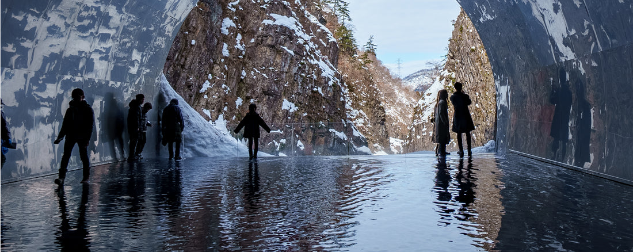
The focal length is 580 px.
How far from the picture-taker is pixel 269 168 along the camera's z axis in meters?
12.1

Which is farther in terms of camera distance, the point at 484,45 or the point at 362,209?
the point at 484,45

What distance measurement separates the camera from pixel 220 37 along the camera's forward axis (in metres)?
45.8

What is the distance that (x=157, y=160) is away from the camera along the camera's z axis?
1555cm

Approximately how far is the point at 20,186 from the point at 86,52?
3.94 meters

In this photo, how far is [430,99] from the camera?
47.2 metres

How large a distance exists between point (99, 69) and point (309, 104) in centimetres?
3924

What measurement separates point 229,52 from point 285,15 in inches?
326

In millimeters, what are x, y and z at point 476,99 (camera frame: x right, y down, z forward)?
(8843, -1482, 32219)

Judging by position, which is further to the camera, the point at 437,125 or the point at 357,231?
the point at 437,125

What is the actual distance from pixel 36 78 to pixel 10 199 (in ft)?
11.7

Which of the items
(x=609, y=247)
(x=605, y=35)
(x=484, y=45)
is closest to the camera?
(x=609, y=247)

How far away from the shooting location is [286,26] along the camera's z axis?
51.0m

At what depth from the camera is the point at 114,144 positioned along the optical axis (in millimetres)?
14781

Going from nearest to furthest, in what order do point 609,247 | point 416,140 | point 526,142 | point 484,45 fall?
point 609,247, point 526,142, point 484,45, point 416,140

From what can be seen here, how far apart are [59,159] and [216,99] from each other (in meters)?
32.7

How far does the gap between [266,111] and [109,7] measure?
36.9m

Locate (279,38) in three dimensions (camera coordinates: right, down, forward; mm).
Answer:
(-3150, -7516, 50156)

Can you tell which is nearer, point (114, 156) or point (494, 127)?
point (114, 156)

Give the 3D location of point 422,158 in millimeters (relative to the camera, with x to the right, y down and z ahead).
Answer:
(2810, 860, 15398)

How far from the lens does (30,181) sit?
966 cm

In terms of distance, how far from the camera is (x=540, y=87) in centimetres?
1271

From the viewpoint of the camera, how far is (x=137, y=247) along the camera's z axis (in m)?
4.29
